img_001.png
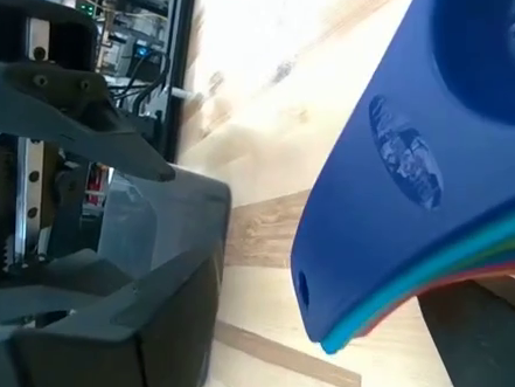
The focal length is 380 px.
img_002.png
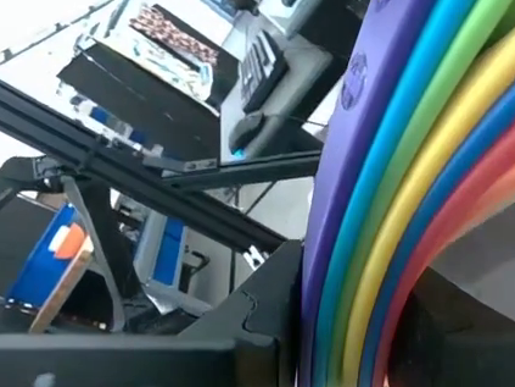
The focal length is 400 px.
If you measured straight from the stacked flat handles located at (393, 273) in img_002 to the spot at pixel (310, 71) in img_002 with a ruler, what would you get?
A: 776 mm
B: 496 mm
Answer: A: 776 mm
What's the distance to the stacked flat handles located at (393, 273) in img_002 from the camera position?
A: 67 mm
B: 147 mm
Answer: A: 67 mm
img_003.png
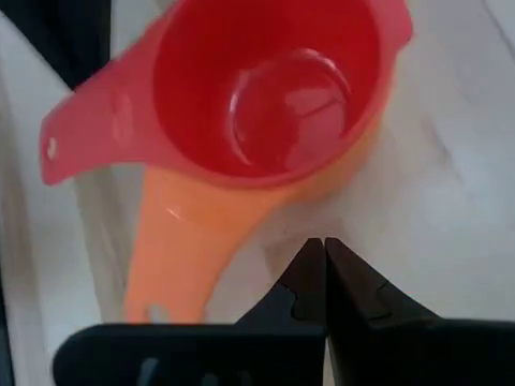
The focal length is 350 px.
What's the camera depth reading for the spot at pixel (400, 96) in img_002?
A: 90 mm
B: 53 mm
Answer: B: 53 mm
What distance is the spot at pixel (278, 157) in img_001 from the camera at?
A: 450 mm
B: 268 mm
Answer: B: 268 mm
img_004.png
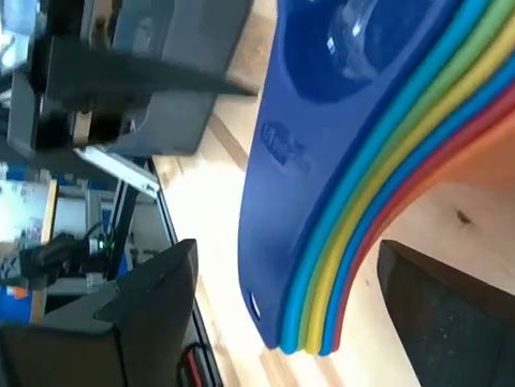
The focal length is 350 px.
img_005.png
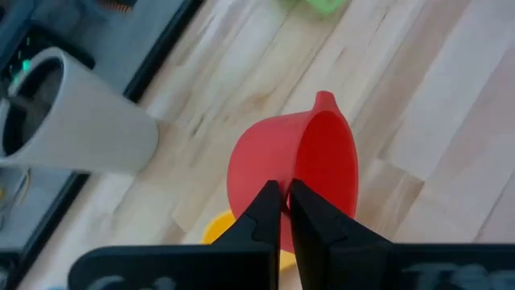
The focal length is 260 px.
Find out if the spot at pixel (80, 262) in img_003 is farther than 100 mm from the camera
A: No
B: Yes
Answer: B: Yes
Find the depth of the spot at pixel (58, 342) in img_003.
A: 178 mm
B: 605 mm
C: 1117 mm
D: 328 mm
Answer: A: 178 mm
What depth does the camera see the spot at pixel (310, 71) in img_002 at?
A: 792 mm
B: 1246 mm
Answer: A: 792 mm
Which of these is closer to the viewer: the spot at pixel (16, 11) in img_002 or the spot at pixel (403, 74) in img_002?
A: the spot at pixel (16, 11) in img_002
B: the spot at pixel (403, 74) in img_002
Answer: B: the spot at pixel (403, 74) in img_002
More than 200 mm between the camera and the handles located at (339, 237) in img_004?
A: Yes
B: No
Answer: B: No
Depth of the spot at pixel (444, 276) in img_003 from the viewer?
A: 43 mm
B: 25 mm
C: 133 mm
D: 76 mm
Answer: C: 133 mm
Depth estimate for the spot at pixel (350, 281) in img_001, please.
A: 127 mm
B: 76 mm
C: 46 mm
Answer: B: 76 mm
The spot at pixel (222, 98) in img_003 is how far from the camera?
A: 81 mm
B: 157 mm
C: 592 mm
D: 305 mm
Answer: B: 157 mm
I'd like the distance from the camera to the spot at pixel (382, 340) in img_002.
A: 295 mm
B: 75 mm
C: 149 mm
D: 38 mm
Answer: B: 75 mm
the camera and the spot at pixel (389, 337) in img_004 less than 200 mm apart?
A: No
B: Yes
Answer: B: Yes
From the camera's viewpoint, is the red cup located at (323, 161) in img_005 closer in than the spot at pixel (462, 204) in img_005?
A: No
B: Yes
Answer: B: Yes
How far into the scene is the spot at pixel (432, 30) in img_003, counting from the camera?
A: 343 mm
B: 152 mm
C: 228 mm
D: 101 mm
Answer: B: 152 mm
